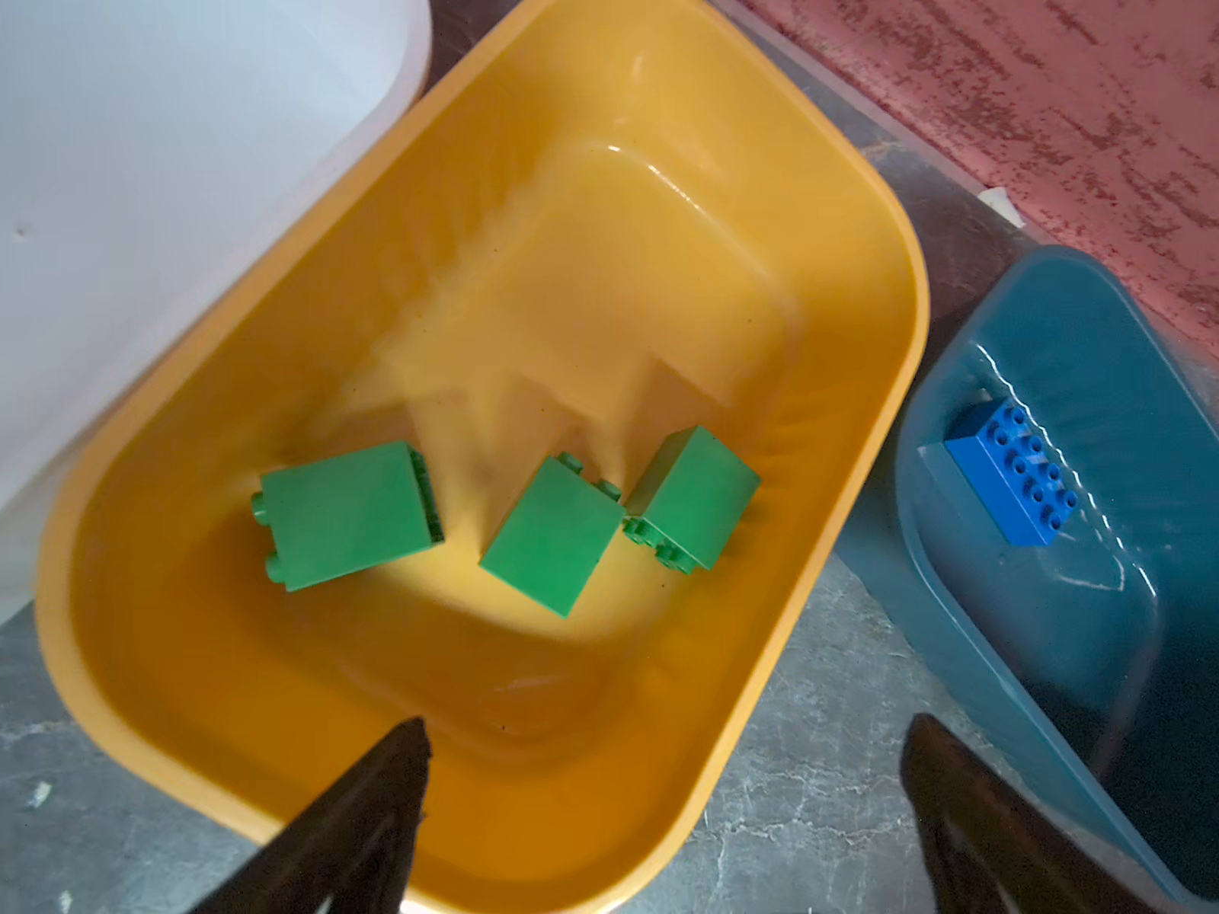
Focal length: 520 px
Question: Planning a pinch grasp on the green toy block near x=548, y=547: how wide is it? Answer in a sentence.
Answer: The span of the green toy block near x=548, y=547 from edge to edge is 3.1 centimeters.

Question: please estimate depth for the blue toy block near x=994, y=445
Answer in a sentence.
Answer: From where the picture was taken, the blue toy block near x=994, y=445 is about 24.4 centimeters away.

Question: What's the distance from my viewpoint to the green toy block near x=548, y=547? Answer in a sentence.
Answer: Seen from the camera, the green toy block near x=548, y=547 lies at a depth of 16.3 centimeters.

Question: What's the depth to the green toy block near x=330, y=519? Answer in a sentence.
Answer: From the lens, the green toy block near x=330, y=519 is about 14.6 centimeters away.

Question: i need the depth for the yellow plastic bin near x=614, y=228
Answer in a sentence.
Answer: Looking through the camera, the yellow plastic bin near x=614, y=228 is about 21.7 centimeters away.

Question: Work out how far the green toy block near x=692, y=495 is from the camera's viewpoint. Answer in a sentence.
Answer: Seen from the camera, the green toy block near x=692, y=495 lies at a depth of 18.2 centimeters.

